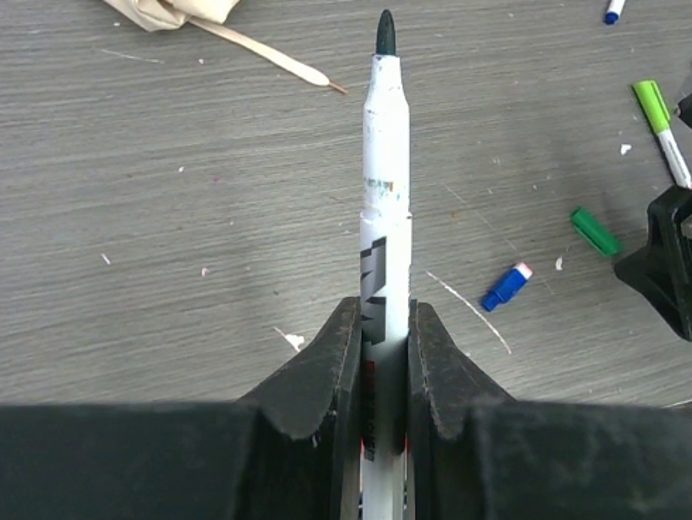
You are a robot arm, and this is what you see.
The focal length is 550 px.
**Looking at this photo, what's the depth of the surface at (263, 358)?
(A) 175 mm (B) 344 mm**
B

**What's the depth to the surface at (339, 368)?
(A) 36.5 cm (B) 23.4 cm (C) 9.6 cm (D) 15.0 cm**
C

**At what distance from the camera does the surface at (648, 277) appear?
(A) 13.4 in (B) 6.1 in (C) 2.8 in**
A

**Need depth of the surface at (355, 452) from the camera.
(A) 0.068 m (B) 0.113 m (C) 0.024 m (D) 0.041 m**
B

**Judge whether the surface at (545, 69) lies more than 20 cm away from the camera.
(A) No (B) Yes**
B

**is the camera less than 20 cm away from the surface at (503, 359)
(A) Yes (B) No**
B

